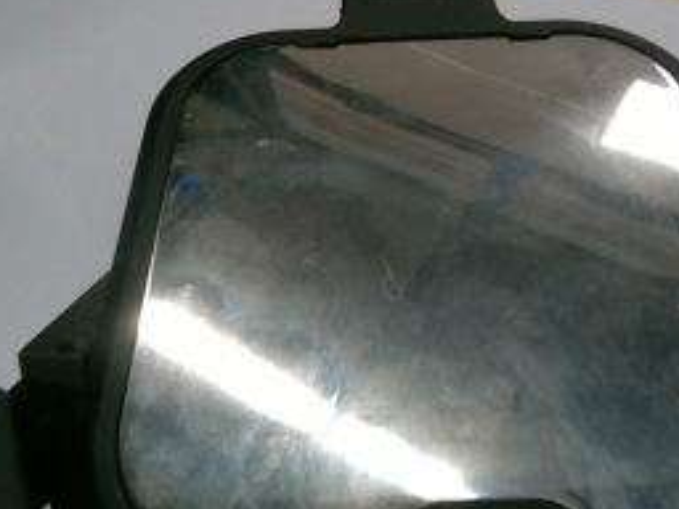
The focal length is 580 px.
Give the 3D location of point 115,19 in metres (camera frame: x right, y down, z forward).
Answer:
(-0.115, -0.121, 0.300)

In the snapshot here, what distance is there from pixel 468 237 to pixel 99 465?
0.187 feet

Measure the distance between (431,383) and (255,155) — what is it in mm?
47

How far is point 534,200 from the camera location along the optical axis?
8.8 centimetres

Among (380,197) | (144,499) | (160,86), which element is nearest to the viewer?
(144,499)

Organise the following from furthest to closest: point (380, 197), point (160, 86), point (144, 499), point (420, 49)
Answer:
point (160, 86) → point (420, 49) → point (380, 197) → point (144, 499)

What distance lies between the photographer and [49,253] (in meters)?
0.221

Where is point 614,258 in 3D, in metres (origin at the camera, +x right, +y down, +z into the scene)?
(0.040, 0.001, 0.082)

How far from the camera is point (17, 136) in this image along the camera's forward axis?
26.2 cm

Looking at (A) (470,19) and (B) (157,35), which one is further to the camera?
(B) (157,35)

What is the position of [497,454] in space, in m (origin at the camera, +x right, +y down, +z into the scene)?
(0.019, 0.024, 0.068)

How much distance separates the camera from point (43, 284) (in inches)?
8.41

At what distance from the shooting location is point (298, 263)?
0.084m

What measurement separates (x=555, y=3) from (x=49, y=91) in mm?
237

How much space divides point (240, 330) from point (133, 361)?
0.55 inches

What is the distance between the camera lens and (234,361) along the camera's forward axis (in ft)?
0.251

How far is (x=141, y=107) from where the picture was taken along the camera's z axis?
0.258 m

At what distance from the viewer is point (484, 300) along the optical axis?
0.079m

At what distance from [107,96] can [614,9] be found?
228 mm

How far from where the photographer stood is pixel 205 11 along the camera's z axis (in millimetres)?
290

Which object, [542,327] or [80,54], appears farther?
[80,54]

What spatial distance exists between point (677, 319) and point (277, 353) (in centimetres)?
5.5
